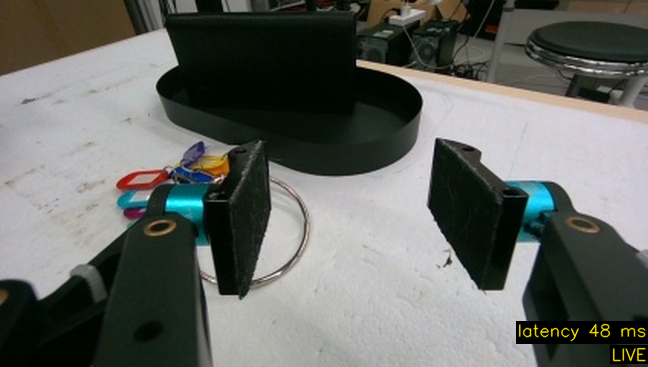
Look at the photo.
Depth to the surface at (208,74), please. The surface at (208,74) lies at roughly 34.8 cm from the camera.
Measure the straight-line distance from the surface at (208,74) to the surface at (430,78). Going straight from the surface at (208,74) to the surface at (430,78) covers 26.9 cm.
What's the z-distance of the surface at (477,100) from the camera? From the viewpoint of this photo, the surface at (477,100) is 35.9 cm away.
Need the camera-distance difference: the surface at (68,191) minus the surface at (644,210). The surface at (68,191) is more remote from the camera than the surface at (644,210) by 4.5 cm.
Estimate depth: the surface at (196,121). From the viewpoint of this photo, the surface at (196,121) is 31.8 cm away.
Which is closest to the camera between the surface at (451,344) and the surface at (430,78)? Comparing the surface at (451,344) with the surface at (430,78), the nearer to the camera is the surface at (451,344).
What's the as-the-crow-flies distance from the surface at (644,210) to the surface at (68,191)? A straight line from the surface at (644,210) to the surface at (68,191) would be 42.8 cm long.
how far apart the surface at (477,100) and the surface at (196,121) The actual distance between the surface at (477,100) and the surface at (196,121) is close to 29.4 cm.
